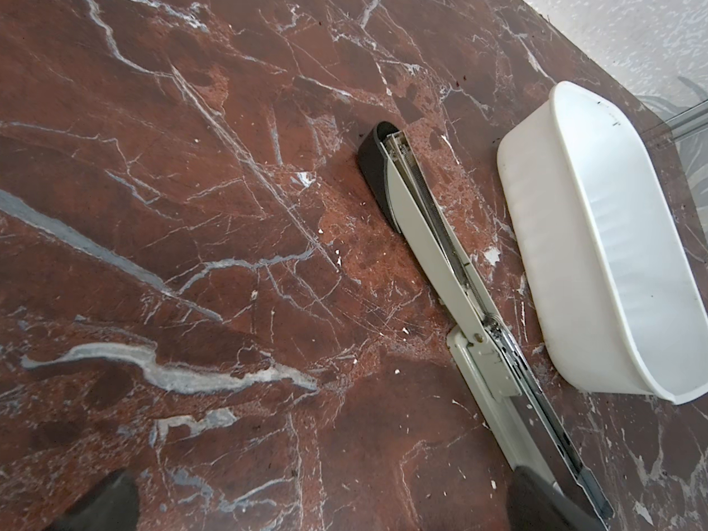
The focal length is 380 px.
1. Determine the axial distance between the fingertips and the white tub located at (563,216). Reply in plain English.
In the pointing direction, the distance still to close between the jaws and the white tub is 20.8 centimetres.
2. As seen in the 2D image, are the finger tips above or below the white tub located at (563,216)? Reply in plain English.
The finger tips appear below the white tub located at (563,216) in the 2D image.
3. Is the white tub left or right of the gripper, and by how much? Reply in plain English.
The sideways correction needed to align the end effector with the white tub is 18.6 centimetres right.
